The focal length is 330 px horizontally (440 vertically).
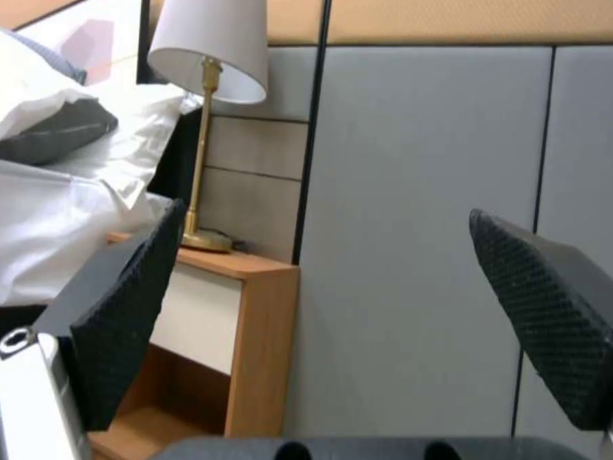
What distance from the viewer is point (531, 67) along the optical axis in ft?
2.377

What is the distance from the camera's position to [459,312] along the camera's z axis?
2.481 ft

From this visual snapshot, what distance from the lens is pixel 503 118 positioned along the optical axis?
0.740 metres

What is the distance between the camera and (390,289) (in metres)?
0.812

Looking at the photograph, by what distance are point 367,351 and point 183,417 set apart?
0.495 m

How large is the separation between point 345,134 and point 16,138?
0.706m

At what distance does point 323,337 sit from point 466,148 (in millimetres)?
484

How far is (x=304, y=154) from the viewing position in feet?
2.935

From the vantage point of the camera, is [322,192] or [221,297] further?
[322,192]

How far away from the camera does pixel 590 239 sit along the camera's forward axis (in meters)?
0.675

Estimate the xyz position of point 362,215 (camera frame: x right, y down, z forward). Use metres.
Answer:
(0.140, -0.027, 0.844)

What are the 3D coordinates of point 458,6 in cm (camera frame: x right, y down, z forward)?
(35.5, -39.3, 77.8)

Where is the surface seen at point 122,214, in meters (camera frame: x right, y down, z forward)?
(-0.434, -0.027, 0.780)

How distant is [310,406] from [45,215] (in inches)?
26.52

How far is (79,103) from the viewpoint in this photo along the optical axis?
0.732 metres

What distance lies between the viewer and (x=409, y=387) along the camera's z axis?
0.786 metres

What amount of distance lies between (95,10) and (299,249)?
0.964m

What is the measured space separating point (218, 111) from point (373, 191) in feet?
1.634

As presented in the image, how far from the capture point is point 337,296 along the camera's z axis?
858 mm
